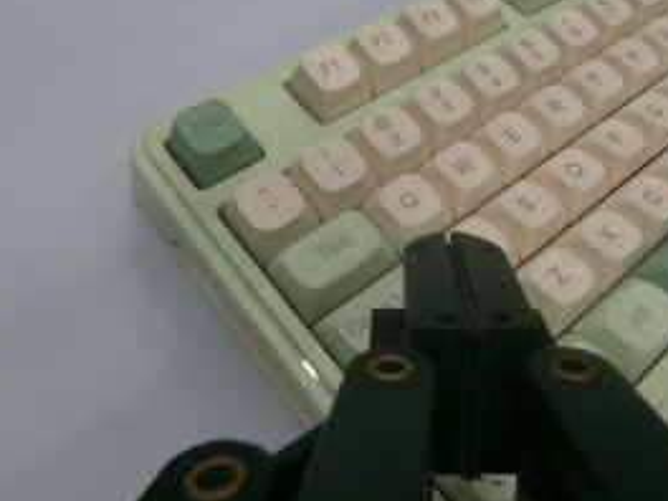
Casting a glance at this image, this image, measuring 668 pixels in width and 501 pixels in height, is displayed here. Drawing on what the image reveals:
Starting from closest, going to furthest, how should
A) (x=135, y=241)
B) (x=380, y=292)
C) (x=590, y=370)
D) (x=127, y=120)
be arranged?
(x=590, y=370)
(x=380, y=292)
(x=135, y=241)
(x=127, y=120)

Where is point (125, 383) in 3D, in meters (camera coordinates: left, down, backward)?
(0.053, 0.034, -0.146)

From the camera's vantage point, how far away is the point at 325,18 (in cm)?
22.8

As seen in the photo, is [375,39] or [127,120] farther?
[127,120]

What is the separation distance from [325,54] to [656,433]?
0.431ft

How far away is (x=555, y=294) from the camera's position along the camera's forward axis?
12.2 centimetres

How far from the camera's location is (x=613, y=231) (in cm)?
13.1

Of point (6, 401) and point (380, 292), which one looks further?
point (6, 401)

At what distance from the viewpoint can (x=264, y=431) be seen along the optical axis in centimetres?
13.8

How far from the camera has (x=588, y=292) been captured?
12.3cm

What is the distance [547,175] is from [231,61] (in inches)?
5.16

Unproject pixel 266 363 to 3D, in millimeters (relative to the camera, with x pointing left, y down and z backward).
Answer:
(16, 28, -137)

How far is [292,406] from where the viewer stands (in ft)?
0.45

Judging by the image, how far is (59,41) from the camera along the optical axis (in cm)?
22.3

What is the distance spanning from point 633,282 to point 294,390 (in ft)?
0.28

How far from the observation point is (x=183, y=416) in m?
0.14

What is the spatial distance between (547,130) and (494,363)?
101 millimetres

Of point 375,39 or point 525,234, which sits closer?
point 525,234

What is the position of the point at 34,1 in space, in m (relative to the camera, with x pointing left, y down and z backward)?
(0.122, -0.102, -0.237)

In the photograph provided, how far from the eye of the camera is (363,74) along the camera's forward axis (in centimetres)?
15.4

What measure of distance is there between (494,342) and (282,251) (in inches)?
2.78

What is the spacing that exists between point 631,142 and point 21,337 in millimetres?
174

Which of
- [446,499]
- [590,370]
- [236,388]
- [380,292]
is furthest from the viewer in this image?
[236,388]
